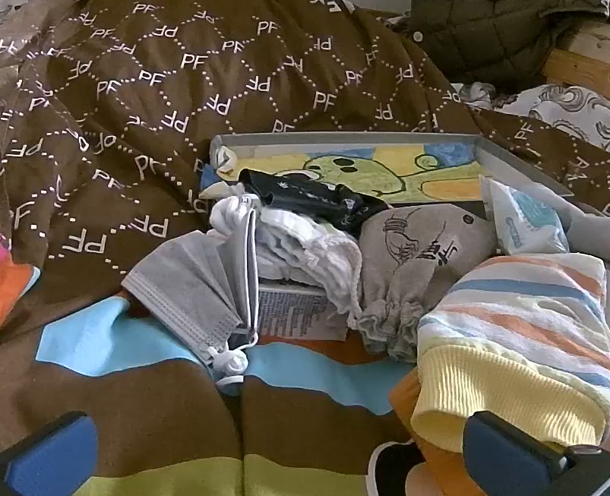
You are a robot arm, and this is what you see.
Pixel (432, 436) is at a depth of 10 in.
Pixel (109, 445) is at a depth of 9 in.
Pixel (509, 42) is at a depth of 37 in.
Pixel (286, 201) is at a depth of 15 in.
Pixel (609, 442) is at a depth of 11 in.
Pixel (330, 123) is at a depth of 31 in.
